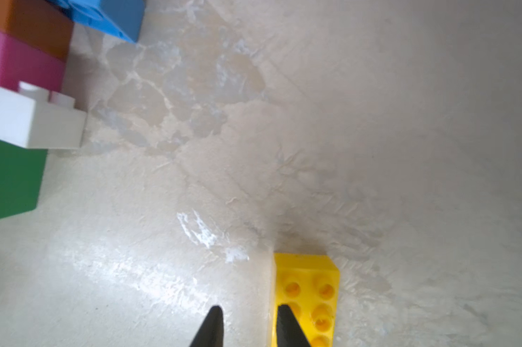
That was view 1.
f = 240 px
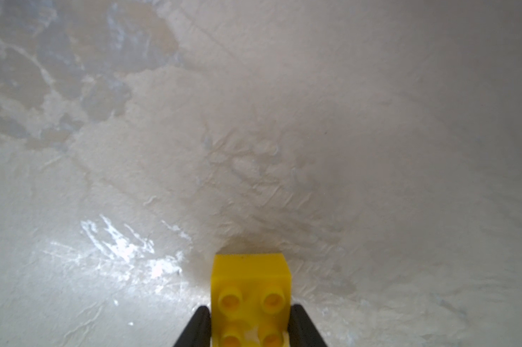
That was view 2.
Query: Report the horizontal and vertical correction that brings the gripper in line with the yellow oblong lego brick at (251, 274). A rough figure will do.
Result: 0 cm left; 2 cm up.
